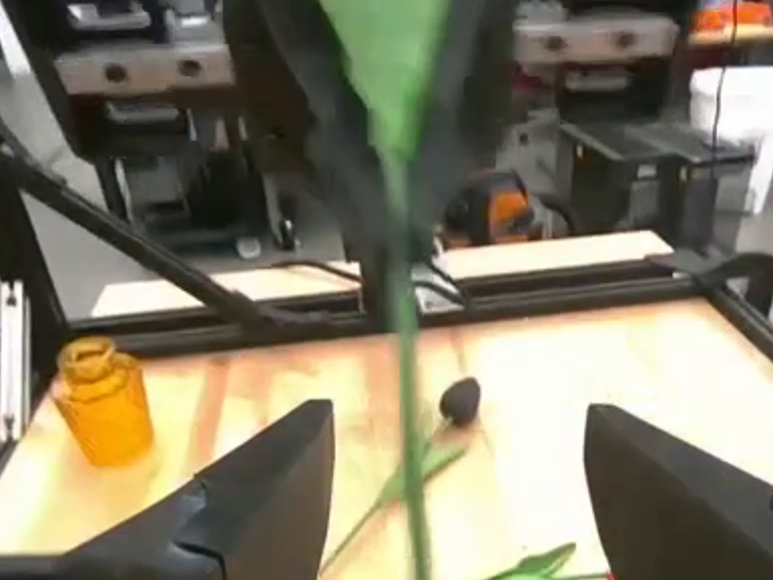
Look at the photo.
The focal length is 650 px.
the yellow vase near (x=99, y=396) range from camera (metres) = 0.53
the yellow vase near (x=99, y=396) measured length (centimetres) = 11
